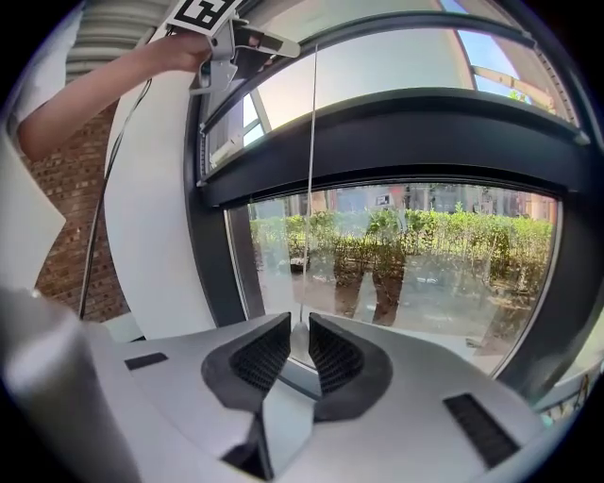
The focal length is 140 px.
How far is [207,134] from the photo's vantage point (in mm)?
330

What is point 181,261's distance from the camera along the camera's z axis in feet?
1.23

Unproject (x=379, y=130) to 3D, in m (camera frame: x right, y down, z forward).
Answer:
(0.089, -0.128, 0.125)

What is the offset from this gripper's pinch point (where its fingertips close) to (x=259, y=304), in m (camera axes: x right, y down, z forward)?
(-0.179, 0.219, 0.488)

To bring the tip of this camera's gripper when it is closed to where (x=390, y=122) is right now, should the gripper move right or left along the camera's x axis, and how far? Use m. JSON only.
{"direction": "right", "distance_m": 0.106}

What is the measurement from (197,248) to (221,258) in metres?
0.09

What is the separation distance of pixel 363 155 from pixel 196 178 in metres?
0.45

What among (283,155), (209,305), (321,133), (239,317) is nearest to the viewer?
(321,133)

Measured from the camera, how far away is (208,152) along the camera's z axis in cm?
34.6

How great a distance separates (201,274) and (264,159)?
0.41 m

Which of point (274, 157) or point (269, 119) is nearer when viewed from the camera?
point (274, 157)

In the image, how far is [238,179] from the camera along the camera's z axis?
26.7 cm

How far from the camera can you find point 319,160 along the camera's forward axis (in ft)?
0.57

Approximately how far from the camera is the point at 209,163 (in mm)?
356

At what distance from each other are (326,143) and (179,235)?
469mm

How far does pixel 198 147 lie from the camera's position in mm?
328

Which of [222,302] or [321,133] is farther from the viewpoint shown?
[222,302]

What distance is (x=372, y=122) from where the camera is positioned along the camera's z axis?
125mm

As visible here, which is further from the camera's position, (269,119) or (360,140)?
(269,119)

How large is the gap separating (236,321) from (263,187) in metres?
0.53

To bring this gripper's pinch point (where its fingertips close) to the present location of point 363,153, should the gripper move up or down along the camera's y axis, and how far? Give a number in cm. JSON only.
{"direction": "up", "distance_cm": 15.9}

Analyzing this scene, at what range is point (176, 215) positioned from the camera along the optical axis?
1.153ft

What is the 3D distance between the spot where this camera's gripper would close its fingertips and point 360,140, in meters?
0.19

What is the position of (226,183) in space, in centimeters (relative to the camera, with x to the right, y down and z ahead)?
(-17.3, -13.8, 29.5)

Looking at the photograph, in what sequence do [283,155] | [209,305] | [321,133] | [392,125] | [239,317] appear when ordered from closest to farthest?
[392,125], [321,133], [283,155], [209,305], [239,317]

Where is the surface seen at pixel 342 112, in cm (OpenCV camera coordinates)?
(4.9, -15.7, 13.2)

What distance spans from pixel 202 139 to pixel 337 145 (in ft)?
1.40
